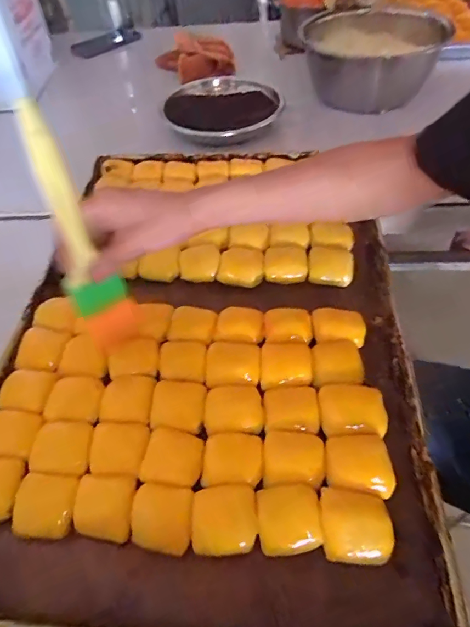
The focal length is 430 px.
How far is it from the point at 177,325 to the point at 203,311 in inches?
1.25

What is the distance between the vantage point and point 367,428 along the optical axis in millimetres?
364

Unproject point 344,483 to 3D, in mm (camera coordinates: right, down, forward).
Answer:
(86, 134, 338)

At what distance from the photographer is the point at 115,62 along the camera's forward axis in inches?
41.33

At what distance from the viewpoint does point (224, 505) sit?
0.333m

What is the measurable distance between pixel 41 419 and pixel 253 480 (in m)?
0.202

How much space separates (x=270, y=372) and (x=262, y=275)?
5.27 inches

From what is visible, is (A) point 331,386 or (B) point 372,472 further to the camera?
(A) point 331,386

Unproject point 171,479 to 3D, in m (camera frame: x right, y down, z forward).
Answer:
(-0.052, 0.136, 0.349)

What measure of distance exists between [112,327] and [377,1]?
770 mm

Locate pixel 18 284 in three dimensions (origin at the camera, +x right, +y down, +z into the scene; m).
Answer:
(-0.294, -0.040, 0.575)

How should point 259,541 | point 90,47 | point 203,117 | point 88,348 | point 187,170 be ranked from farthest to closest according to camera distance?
point 90,47, point 203,117, point 187,170, point 88,348, point 259,541

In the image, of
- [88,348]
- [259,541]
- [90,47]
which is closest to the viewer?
[259,541]

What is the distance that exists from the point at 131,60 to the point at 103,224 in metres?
0.898

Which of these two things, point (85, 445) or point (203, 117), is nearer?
point (85, 445)

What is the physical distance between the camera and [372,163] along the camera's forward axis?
420 millimetres

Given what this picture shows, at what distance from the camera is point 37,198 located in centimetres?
99.6

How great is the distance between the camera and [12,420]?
0.385 meters

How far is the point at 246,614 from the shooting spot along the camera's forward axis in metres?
0.304

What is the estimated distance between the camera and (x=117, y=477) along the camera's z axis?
35.2 cm

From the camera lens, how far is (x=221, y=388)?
40.1cm

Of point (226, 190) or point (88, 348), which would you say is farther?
point (88, 348)

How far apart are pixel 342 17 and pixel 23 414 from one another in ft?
2.797
